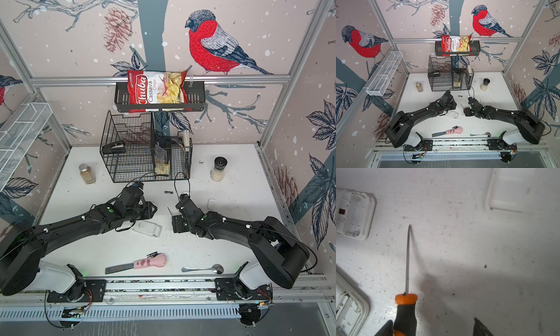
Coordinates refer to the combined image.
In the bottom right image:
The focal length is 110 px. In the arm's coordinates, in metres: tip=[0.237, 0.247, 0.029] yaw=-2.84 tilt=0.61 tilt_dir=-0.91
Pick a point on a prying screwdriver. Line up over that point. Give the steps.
Prying screwdriver: pixel (405, 315)
Spot straight below the gripper: (437, 316)
Error right in the picture ≈ -0.020 m
Error up in the picture ≈ 0.009 m
Picture right, in the arm's axes = (cos(yaw), sin(yaw)) = (cos(-2.84), sin(-2.84)) = (-0.955, -0.297)
Picture up, in the arm's axes = (-sin(yaw), cos(yaw)) = (0.297, -0.955)
Move = error right × picture right + error up × picture up = -0.020 × (-0.955, -0.297) + 0.009 × (0.297, -0.955) = (0.022, -0.003) m
Target = tip + move = (0.237, 0.247) + (0.022, -0.003) = (0.259, 0.244) m
Distance to move = √(0.022² + (-0.003)²) = 0.022 m
Already lined up (within 0.02 m)? 0.022 ≥ 0.02, so no
